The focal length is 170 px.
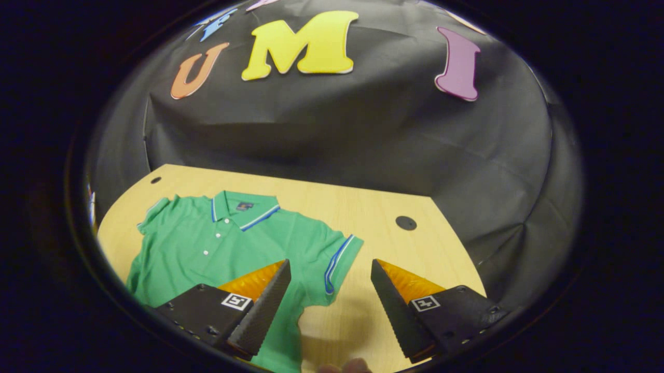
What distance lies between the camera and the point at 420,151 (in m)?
0.410

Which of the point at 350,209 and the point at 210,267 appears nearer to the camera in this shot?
the point at 210,267

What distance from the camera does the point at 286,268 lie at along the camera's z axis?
13.2 centimetres

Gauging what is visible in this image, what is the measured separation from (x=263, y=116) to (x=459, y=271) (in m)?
0.646

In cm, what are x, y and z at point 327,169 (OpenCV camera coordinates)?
(-1.6, -7.2, 49.7)

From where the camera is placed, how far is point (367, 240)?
30.0 centimetres

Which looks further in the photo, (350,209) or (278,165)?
(278,165)

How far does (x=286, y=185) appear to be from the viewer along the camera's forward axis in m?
0.454

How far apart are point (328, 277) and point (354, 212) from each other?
19.6cm

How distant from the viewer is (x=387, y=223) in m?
0.355

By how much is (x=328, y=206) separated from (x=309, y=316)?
0.276 metres

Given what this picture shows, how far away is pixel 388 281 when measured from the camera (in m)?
0.101

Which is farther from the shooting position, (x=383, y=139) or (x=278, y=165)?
(x=278, y=165)

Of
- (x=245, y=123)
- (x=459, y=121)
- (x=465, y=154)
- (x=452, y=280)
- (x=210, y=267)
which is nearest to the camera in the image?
(x=210, y=267)

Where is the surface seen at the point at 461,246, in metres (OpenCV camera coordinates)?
(0.301, 0.149, 0.281)

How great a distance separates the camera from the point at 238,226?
0.898 feet

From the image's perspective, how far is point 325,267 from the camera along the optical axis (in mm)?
235

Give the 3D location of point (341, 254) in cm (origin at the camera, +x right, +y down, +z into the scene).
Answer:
(1.4, 12.1, 26.2)

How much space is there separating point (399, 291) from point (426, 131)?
0.436m

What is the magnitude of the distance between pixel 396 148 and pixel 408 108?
13.6 centimetres

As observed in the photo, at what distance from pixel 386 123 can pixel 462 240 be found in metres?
0.500

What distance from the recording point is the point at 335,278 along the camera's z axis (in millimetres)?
215

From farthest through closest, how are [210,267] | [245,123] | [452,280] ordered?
[245,123]
[452,280]
[210,267]
